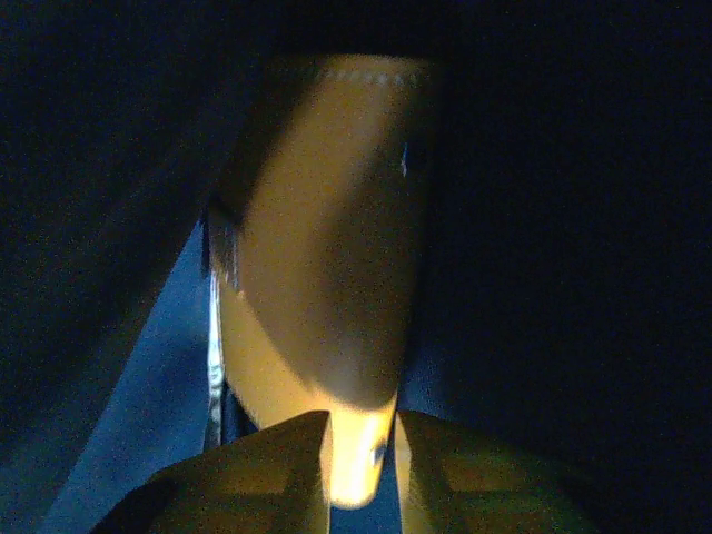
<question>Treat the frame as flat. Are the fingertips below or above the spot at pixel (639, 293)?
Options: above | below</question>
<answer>below</answer>
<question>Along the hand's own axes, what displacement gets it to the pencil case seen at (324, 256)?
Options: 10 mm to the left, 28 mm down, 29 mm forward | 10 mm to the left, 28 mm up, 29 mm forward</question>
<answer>10 mm to the left, 28 mm up, 29 mm forward</answer>
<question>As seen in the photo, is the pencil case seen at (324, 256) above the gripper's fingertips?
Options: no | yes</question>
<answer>yes</answer>
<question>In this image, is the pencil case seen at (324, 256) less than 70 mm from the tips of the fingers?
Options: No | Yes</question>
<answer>Yes</answer>
